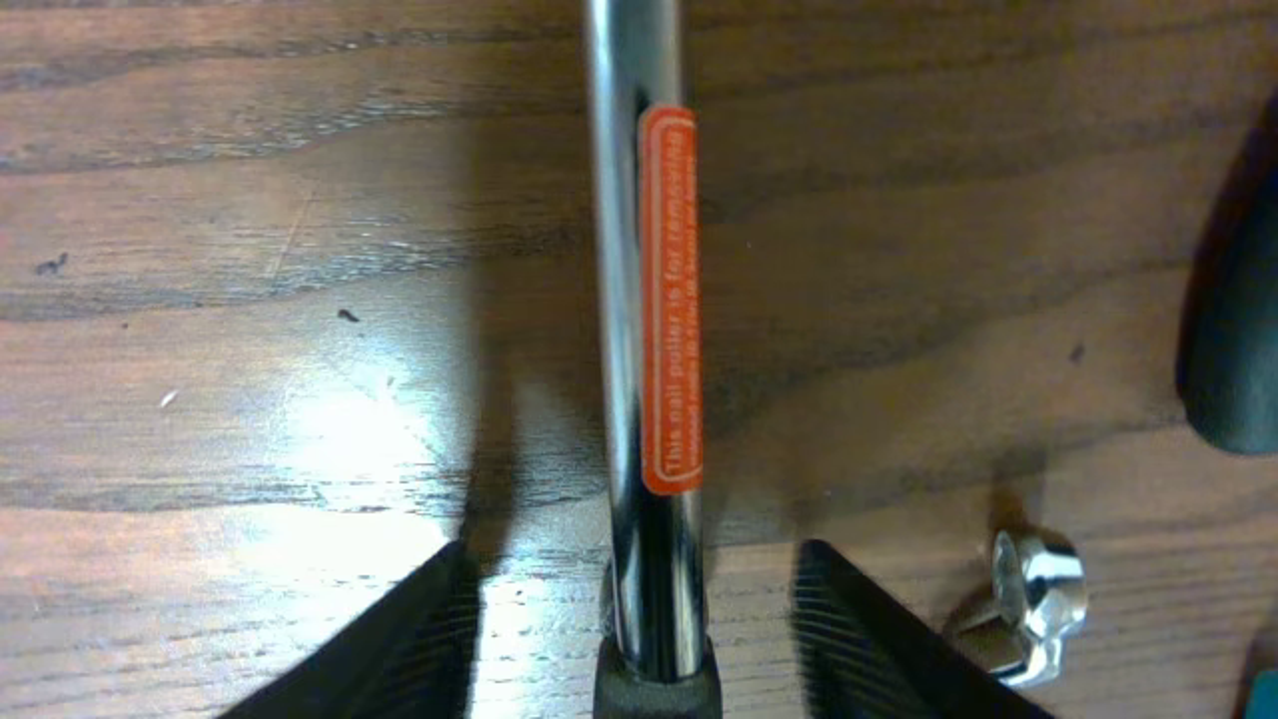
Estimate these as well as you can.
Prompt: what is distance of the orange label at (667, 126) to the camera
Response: 6cm.

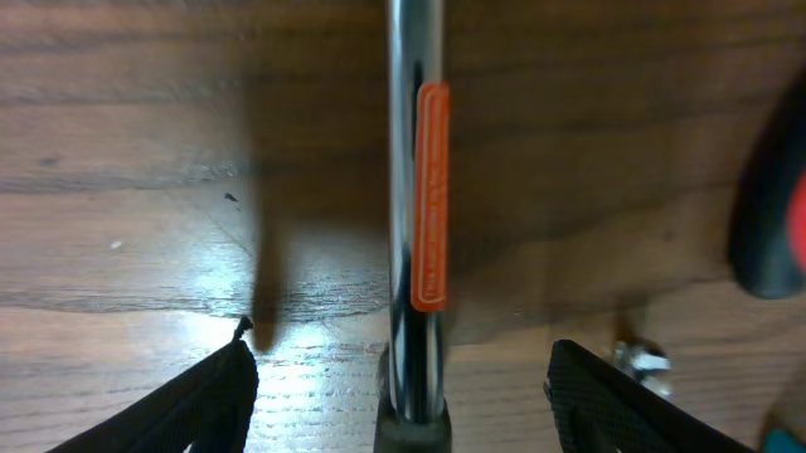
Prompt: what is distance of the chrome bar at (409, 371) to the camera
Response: 7cm.

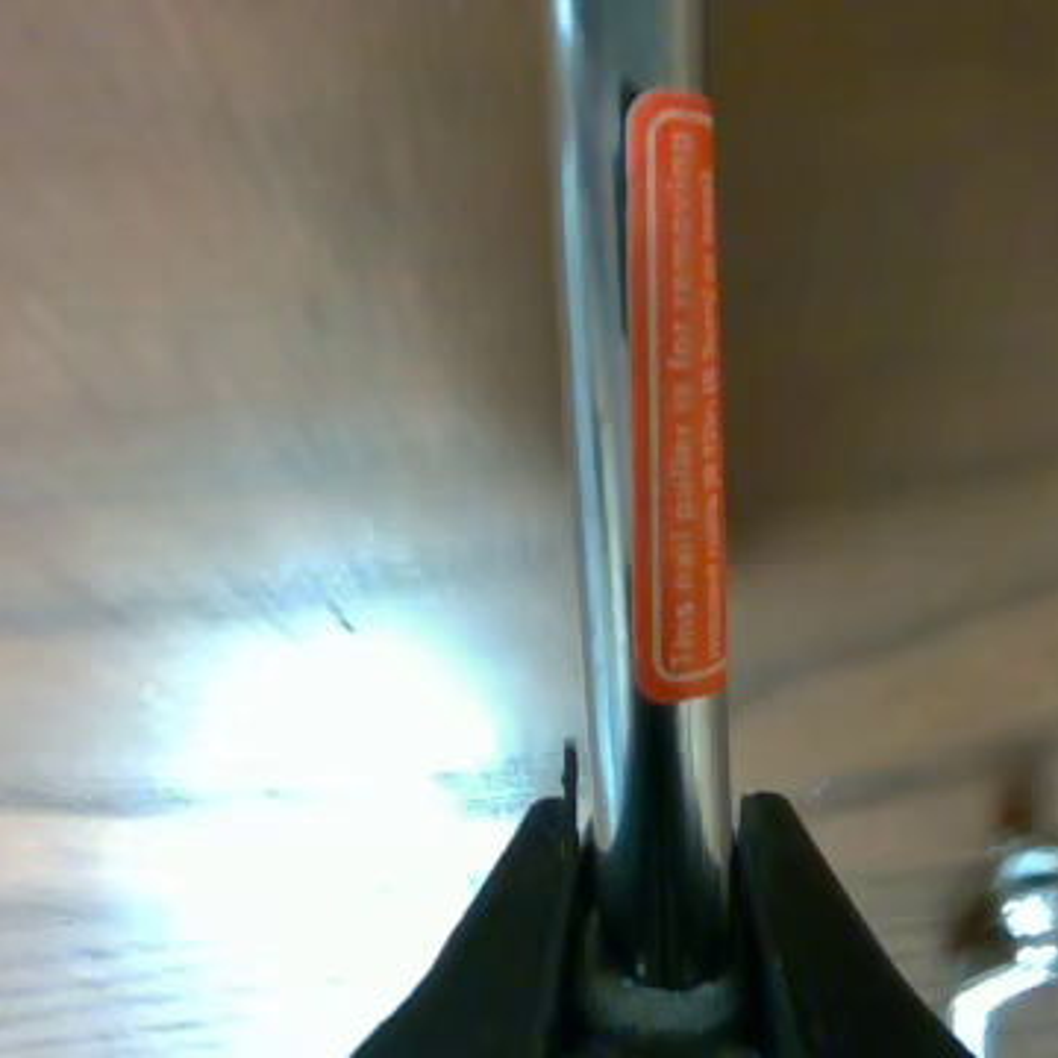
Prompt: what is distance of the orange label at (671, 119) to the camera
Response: 6cm.

